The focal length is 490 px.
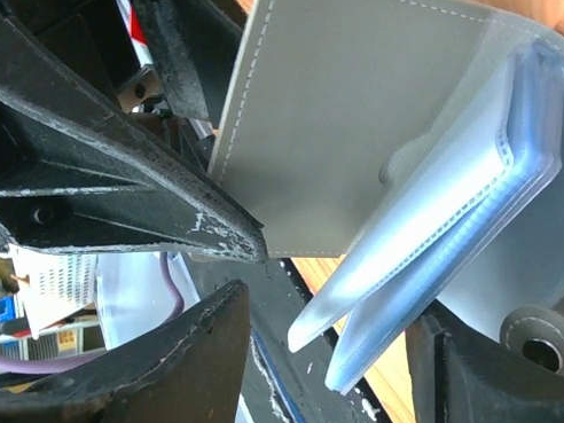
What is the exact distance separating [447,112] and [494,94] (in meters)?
0.030

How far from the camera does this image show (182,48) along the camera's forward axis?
0.588ft

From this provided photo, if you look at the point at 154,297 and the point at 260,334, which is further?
the point at 154,297

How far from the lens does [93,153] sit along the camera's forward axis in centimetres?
13.8

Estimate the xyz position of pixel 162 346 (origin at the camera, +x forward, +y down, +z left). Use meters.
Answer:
(0.099, 0.027, 0.023)

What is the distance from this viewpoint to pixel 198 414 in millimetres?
93

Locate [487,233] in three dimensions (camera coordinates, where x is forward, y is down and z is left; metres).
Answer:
(0.097, 0.004, -0.043)

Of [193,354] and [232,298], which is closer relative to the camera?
[193,354]

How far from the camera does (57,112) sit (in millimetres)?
124

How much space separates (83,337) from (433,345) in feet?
15.969

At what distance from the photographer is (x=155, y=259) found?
1.744 ft

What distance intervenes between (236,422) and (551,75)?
1.075 ft

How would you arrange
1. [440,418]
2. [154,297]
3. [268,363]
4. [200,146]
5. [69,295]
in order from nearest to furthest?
[440,418], [268,363], [200,146], [154,297], [69,295]

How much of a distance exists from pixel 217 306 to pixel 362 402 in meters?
0.129

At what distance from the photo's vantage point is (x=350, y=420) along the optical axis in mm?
233

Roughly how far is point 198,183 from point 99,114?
0.095 feet

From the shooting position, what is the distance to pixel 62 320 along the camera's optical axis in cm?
95.0

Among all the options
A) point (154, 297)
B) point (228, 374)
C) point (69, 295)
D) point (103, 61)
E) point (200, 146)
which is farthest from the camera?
point (69, 295)

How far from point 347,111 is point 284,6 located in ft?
0.104

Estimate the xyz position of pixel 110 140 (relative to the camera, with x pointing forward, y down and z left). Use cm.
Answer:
(12.7, -1.7, 4.1)

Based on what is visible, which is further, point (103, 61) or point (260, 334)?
point (260, 334)

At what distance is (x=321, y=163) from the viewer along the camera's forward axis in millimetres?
142

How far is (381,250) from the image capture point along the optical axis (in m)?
0.114
